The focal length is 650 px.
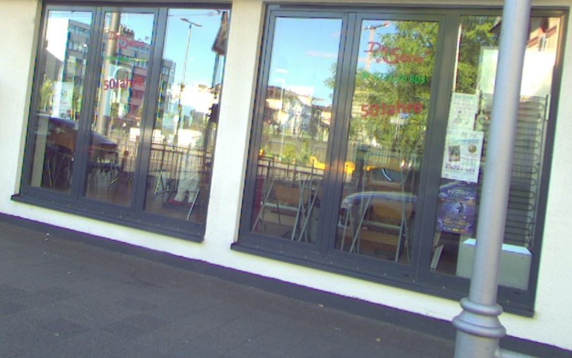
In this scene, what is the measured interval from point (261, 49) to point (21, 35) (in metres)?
3.22

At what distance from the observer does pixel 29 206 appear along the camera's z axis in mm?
7502

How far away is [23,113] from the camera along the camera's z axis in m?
7.52

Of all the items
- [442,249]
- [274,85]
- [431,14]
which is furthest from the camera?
[274,85]

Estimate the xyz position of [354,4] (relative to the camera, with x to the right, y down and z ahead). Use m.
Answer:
(0.62, -1.55, 6.02)

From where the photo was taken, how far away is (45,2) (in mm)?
7484

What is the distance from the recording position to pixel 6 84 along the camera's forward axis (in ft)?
25.0

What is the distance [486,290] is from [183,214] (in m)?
3.95

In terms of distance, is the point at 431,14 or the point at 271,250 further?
the point at 271,250

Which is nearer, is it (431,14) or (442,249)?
(431,14)

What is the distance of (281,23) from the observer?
6.77 meters

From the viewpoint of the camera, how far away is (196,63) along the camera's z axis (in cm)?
1659

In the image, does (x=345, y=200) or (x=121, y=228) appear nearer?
(x=345, y=200)

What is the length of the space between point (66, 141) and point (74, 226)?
2.17 metres

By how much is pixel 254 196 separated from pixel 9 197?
3.26 meters

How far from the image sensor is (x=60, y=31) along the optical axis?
7836 mm

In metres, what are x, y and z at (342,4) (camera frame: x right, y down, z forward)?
(0.51, -1.57, 6.07)

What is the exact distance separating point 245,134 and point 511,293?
8.84ft

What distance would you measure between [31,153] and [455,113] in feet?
16.0

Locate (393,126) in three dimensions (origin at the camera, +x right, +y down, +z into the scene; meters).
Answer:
(1.30, -0.64, 8.24)

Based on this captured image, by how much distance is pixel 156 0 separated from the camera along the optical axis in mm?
6830

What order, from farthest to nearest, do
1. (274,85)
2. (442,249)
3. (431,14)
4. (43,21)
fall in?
(43,21) → (274,85) → (442,249) → (431,14)

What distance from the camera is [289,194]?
6.92m
